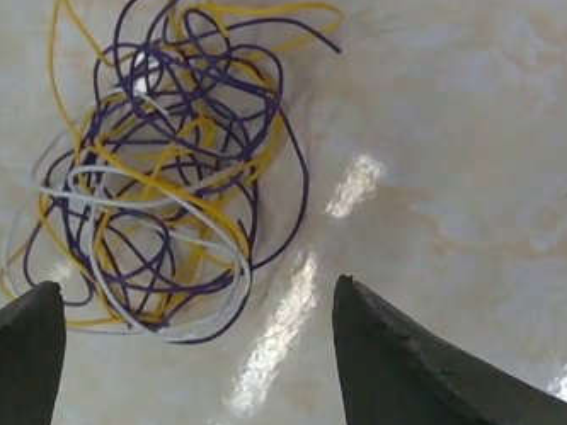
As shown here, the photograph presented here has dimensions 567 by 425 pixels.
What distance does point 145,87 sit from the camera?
11.29 inches

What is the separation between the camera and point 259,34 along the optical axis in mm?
281

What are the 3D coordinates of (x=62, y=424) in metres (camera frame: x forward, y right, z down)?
(0.312, -0.106, 0.102)

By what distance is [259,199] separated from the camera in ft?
0.932

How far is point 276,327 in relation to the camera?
285 millimetres

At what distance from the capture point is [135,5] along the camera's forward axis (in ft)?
0.963

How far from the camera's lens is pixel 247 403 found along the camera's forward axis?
28.9cm

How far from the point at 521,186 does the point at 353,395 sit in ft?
0.506

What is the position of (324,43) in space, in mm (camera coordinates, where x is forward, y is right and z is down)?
(274, 16, -69)

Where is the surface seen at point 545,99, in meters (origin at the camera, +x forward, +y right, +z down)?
(0.257, 0.097, -0.042)

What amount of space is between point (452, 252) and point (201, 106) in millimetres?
120

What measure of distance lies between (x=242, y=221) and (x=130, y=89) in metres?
0.076

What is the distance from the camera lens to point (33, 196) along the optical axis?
0.310 metres

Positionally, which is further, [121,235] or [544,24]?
[121,235]

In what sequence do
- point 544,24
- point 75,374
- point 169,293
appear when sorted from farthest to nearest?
point 75,374 → point 169,293 → point 544,24

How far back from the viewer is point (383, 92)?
27.0 centimetres

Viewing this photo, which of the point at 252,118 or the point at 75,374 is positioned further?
the point at 75,374

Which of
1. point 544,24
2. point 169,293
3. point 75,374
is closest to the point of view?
point 544,24

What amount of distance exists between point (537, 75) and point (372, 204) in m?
0.078

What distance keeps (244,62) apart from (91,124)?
71 millimetres

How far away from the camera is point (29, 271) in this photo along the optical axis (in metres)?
0.312

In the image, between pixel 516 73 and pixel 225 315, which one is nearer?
pixel 516 73

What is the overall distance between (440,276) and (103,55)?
0.170 m
